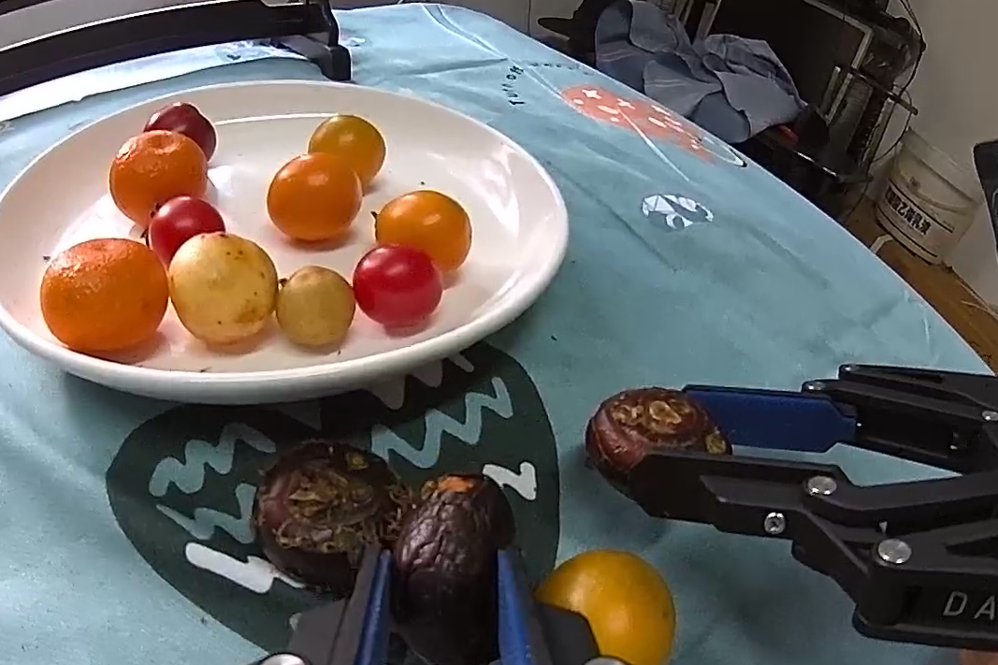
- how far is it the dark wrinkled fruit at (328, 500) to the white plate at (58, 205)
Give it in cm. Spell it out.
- twenty-one centimetres
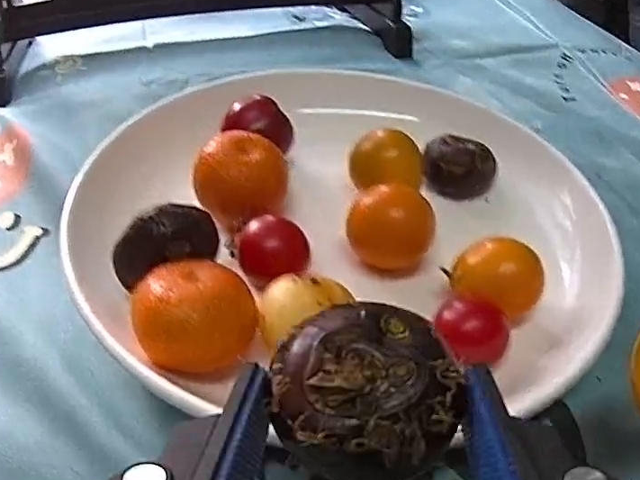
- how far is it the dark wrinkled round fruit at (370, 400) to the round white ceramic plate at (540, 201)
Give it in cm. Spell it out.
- twenty-two centimetres
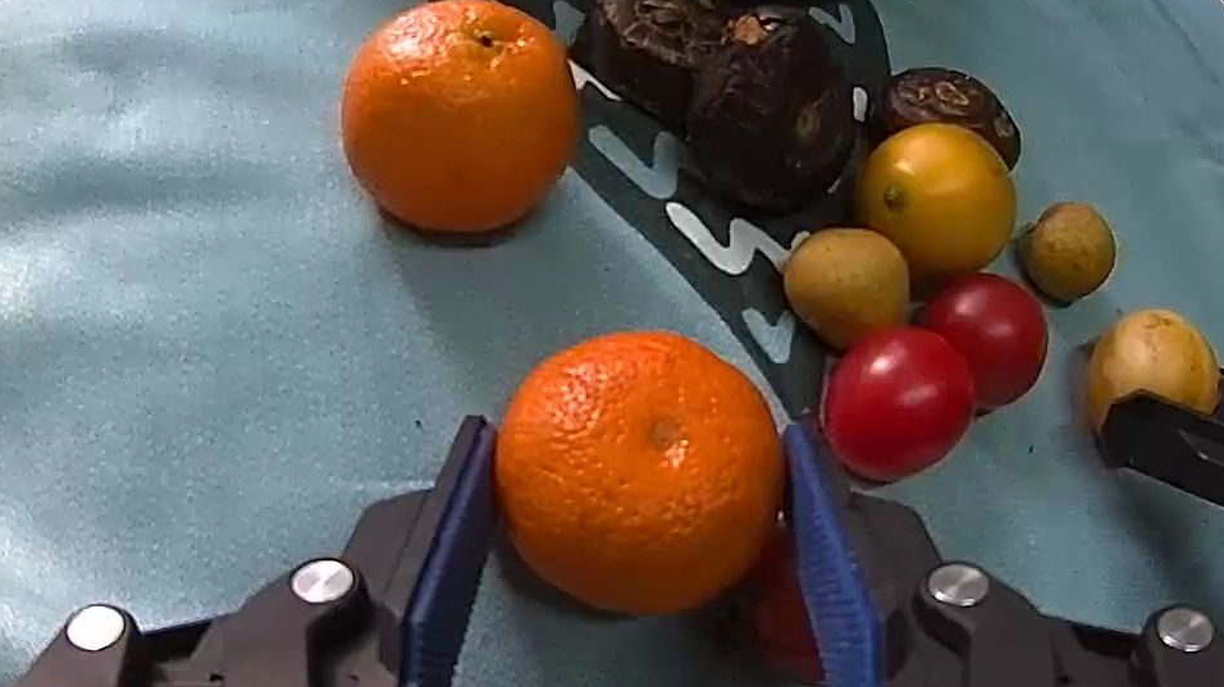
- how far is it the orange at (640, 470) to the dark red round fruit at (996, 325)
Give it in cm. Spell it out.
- nine centimetres
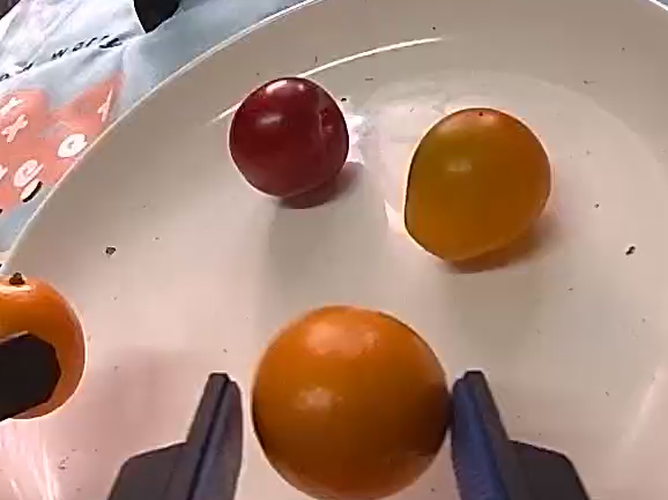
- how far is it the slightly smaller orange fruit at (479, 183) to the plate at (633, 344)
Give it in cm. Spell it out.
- six centimetres
